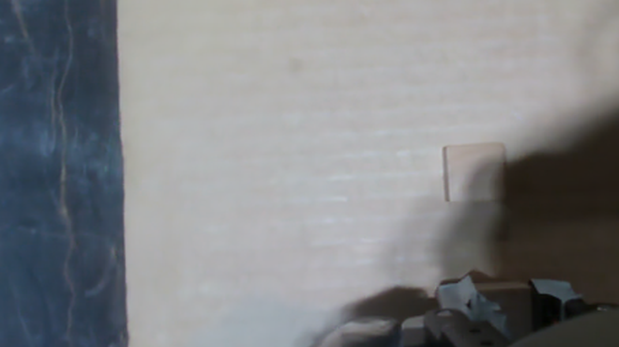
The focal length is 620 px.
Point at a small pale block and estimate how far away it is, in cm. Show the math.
Pixel: (473, 162)
Endpoints: (443, 172), (502, 172)
Size in pixels = 502 - 443 = 59 px
Real size: about 2.1 cm
Depth = focal length * real size / size in pixels = 620 * 2.1 / 59 = 22.1 cm
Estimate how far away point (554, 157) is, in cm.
22.4
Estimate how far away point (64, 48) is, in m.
0.245
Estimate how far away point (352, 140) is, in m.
0.225
